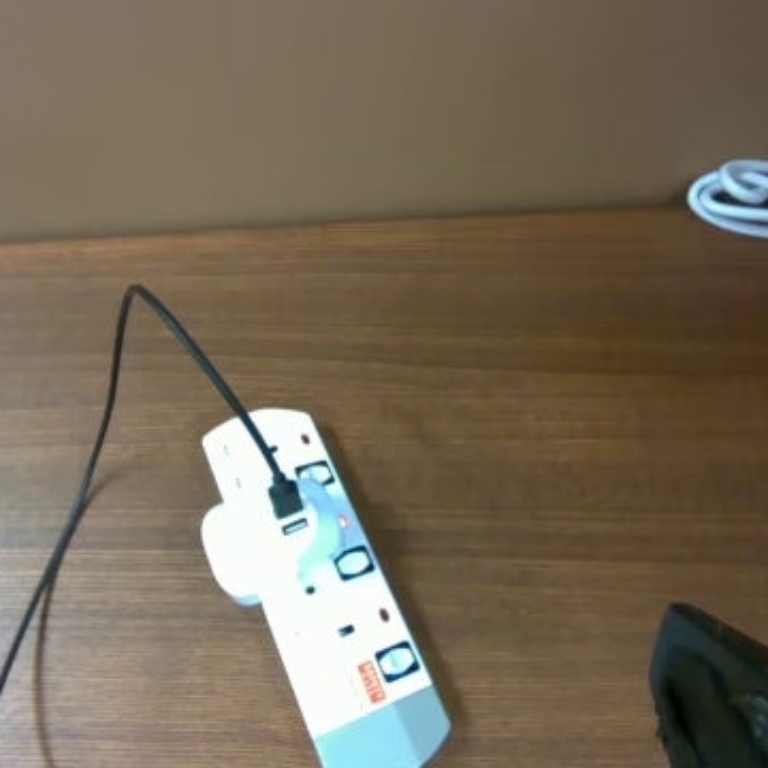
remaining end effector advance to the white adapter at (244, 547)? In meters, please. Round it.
0.20 meters

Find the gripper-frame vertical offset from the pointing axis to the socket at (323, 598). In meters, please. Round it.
Down: 0.18 meters

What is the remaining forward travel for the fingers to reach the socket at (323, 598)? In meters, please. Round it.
0.21 meters

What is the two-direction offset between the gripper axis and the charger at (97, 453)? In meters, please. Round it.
Left: 0.14 meters; down: 0.15 meters

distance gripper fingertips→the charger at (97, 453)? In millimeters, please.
363 millimeters

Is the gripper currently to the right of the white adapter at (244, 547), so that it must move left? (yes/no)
Yes

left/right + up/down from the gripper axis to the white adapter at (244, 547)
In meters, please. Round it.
Left: 0.04 meters; down: 0.14 meters

